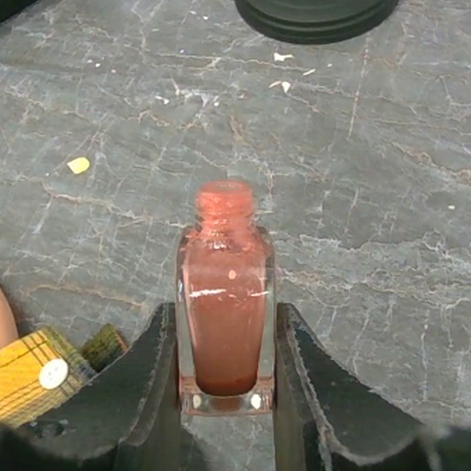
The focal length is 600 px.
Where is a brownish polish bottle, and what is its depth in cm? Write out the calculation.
Location: (225, 263)
Edge pixels: (226, 181), (226, 414)
Apparent span = 414 - 181 = 233 px
Physical span ≈ 4.8 cm
Depth = focal length × physical span / apparent span = 600 × 4.8 / 233 = 12.4 cm
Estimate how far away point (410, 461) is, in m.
0.040
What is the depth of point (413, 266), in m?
0.289
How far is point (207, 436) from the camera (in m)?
0.260
